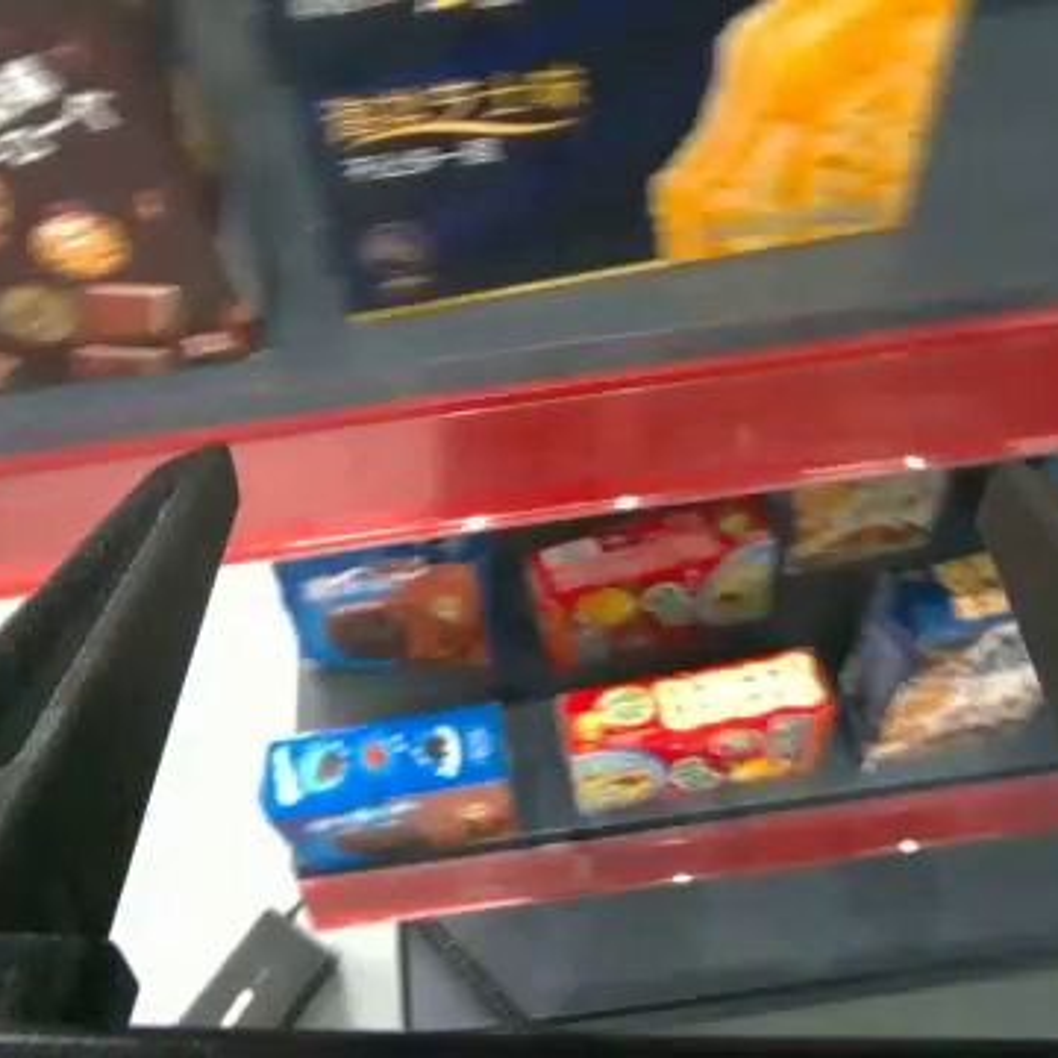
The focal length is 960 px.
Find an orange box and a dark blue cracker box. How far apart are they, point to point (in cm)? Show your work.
Orange box: at (686, 733), depth ≈ 50.5 cm
Dark blue cracker box: at (392, 789), depth ≈ 49.3 cm
Gap in the image plane ≈ 15.5 cm
Depth gap = 50.5 - 49.3 = 1.2 cm
Distance = √(gap in the image plane² + depth gap²) = √(15.5² + 1.2²) = 15.5 cm
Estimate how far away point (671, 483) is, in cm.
25.6
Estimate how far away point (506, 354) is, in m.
0.242
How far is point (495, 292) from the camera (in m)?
0.253
